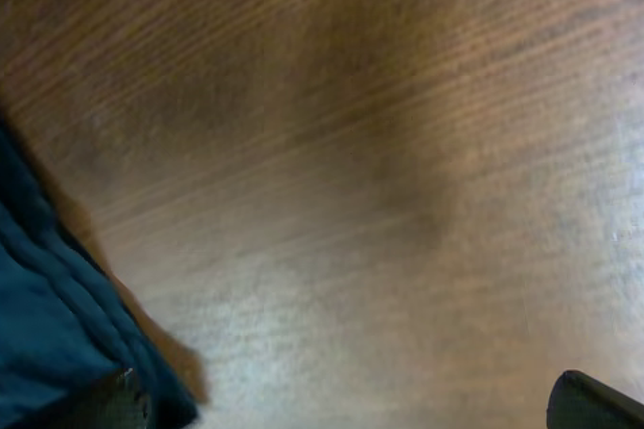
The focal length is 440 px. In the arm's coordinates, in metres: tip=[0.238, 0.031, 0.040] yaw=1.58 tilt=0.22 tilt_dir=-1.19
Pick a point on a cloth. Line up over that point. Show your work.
Cloth: pixel (27, 326)
Going straight down, the gripper lands at: (380, 264)
Offset right in the image ~ -0.159 m
Offset up in the image ~ -0.058 m
Image right, in the arm's axes = (cos(yaw), sin(yaw)) = (cos(1.58), sin(1.58)) = (-0.009, 1.000)
Image up, in the arm's axes = (-sin(yaw), cos(yaw)) = (-1.000, -0.009)
Move = offset right * image right + offset up * image up = -0.159 * (-0.009, 1.000) + (-0.058) * (-1.000, -0.009) = (0.059, -0.158) m
Goal = tip + move = (0.238, 0.031) + (0.059, -0.158) = (0.297, -0.127) m
Length of the move = sqrt(0.059**2 + (-0.158)**2) = 0.169 m
Lined up to begin with (within 0.02 m)? 0.169 >= 0.02, so no
